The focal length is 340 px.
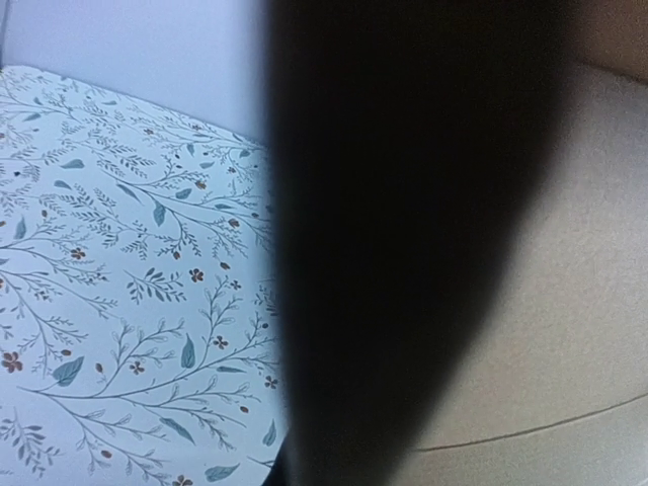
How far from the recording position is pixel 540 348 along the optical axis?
0.09 meters

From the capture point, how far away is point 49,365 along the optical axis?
20.2cm

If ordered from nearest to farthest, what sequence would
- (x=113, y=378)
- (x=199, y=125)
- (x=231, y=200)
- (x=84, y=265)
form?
(x=113, y=378)
(x=84, y=265)
(x=231, y=200)
(x=199, y=125)

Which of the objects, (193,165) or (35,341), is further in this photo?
(193,165)

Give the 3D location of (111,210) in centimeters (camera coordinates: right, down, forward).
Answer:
(-23.2, -3.1, 33.5)

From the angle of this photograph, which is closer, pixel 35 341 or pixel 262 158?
pixel 35 341

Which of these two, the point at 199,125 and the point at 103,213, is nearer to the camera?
the point at 103,213

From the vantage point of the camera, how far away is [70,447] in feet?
0.57

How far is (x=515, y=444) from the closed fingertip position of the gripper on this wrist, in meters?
0.08

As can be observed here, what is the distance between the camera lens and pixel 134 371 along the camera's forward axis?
0.807ft

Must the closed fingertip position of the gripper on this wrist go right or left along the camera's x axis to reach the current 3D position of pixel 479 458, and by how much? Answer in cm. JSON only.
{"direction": "right", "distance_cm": 5.8}

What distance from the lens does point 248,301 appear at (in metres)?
0.37

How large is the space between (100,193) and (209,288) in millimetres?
170

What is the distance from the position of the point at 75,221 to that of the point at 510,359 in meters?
0.38

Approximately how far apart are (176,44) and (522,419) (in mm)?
590

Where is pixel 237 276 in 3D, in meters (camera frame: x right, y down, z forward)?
(-0.095, 0.044, 0.381)

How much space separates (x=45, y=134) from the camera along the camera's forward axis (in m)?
0.34

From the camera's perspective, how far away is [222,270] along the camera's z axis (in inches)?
14.74

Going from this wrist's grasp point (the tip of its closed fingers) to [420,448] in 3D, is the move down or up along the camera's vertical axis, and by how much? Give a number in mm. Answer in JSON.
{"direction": "down", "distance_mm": 21}

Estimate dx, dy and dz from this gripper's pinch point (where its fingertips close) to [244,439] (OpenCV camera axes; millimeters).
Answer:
(-67, 122, 167)

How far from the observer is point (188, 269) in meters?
0.35

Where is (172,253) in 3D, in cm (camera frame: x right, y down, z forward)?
(-16.0, 1.7, 34.9)

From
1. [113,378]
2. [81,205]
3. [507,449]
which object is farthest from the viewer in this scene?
[81,205]

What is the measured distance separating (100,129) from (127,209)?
157 millimetres

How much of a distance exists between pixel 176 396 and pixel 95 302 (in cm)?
11.2

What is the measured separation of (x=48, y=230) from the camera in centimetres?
27.1

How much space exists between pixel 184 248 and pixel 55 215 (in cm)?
15.2
